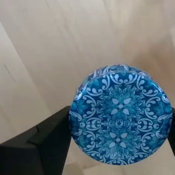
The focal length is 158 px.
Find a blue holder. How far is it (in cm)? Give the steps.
Position in the image: (120, 115)
Opposite edges: (82, 150), (155, 82)
Size in the image = √((155 - 82)² + (150 - 82)²) = 100 px
True size ≈ 5.8 cm
Distance = focal length × true size / size in the image = 158 × 5.8 / 100 = 9.2 cm
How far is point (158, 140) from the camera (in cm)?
9.1
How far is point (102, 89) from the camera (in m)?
0.08
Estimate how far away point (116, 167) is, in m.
0.19
